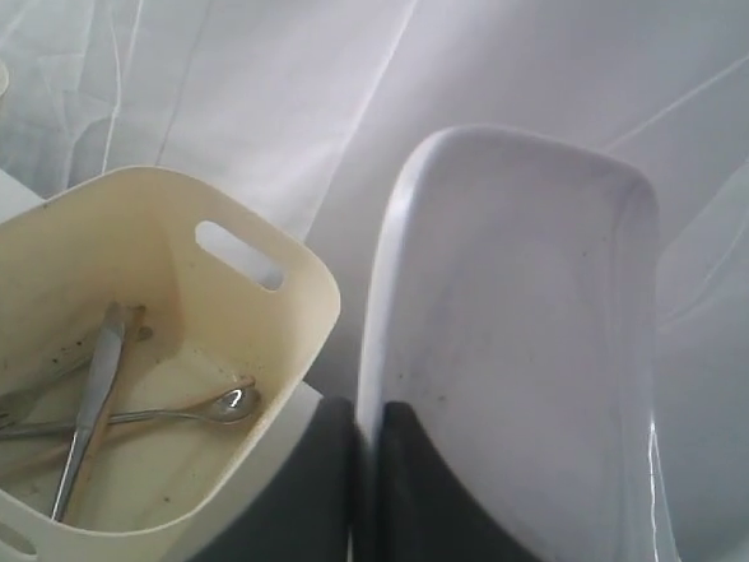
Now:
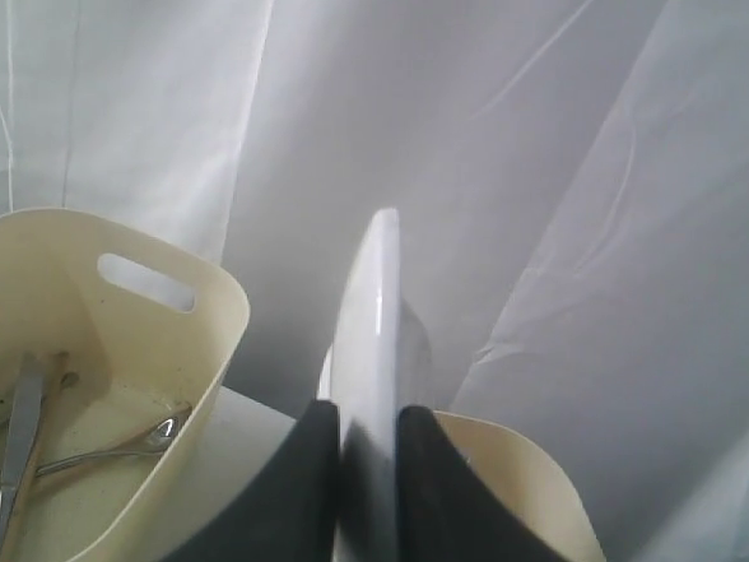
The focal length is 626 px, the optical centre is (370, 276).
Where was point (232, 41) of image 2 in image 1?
[365, 36]
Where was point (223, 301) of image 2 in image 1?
[312, 288]
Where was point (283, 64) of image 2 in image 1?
[411, 68]
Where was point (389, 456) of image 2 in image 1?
moved
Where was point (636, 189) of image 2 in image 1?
[742, 254]
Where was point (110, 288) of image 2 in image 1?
[202, 255]
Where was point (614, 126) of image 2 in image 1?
[735, 189]
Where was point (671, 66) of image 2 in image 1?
out of view
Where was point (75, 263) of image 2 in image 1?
[176, 224]
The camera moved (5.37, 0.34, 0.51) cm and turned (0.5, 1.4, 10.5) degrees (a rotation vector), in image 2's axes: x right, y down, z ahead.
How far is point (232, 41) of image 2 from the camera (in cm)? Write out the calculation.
In image 1: (365, 36)
Lens distortion: small
Corrected for the turn = (365, 36) rotated by (-0.5, -1.4, -10.5) degrees = (307, 48)
Parallax in x = 307 - 232 = 75 px
Pixels from centre = 307 - 370 = -63 px
Depth = (focal length * move right - pixels from centre * move ahead) / parallax = (626 * 5.37 - (-63) * 0.51) / 75 = (3361.62 - (-32.13)) / 75 = 3393.75 / 75 = 45.2 cm
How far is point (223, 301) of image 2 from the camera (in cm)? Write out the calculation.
In image 1: (312, 288)
Lens distortion: small
Corrected for the turn = (312, 288) rotated by (-0.5, -1.4, -10.5) degrees = (300, 305)
Parallax in x = 300 - 223 = 77 px
Pixels from centre = 300 - 370 = -70 px
Depth = (focal length * move right - pixels from centre * move ahead) / parallax = (626 * 5.37 - (-70) * 0.51) / 77 = (3361.62 - (-35.7)) / 77 = 3397.32 / 77 = 44.1 cm
